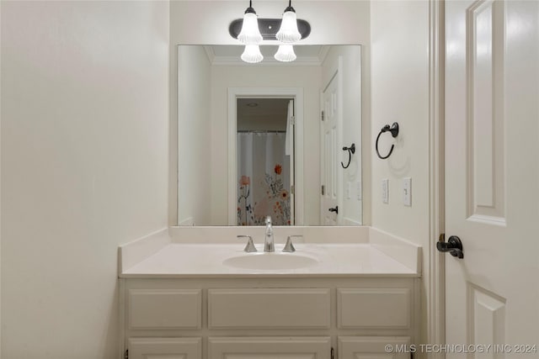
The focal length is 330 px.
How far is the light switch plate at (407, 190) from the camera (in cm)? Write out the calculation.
Endpoints: (407, 177), (407, 206)
Actual span ≈ 11.5 cm
Span in pixels = 206 − 177 = 29 px
Depth = focal length × actual span / span in pixels = 330 × 11.5 / 29 = 130.9 cm
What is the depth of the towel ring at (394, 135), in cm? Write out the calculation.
Endpoints: (394, 122), (382, 159)
Actual span ≈ 17.3 cm
Span in pixels = √((394 − 382)² + (159 − 122)²) = 39 px
Depth = focal length × actual span / span in pixels = 330 × 17.3 / 39 = 146.4 cm
